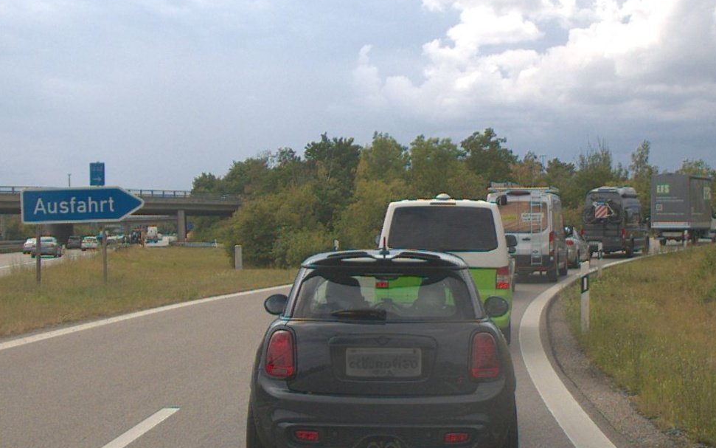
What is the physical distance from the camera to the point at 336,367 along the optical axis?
726 centimetres

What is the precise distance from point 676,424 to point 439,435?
368cm

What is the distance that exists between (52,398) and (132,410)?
1044mm

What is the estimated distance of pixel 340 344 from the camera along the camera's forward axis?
7.33 m

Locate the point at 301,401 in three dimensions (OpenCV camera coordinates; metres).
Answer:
(-0.34, 1.03, 7.21)

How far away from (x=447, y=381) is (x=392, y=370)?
35 cm

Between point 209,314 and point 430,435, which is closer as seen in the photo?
point 430,435

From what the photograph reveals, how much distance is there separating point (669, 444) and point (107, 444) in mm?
4324

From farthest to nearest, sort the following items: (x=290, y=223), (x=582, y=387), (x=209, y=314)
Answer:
(x=290, y=223) → (x=209, y=314) → (x=582, y=387)

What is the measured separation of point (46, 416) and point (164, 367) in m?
3.53

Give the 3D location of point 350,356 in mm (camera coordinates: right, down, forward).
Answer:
(-46, 771, 7246)

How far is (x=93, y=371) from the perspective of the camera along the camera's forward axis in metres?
13.4

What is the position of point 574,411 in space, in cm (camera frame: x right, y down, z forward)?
(191, 158, 1048)

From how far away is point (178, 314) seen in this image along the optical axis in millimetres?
21863

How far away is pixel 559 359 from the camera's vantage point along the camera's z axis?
48.4 ft

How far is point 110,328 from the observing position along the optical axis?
18.7 metres

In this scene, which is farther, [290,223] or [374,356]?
[290,223]

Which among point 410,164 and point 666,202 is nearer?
point 666,202

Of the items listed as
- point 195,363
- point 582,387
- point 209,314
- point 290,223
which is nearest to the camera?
point 582,387

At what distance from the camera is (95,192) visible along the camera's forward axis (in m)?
34.4

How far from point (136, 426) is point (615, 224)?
42792mm

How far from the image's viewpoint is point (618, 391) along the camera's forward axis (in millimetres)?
12259

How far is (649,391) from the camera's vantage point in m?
11.3
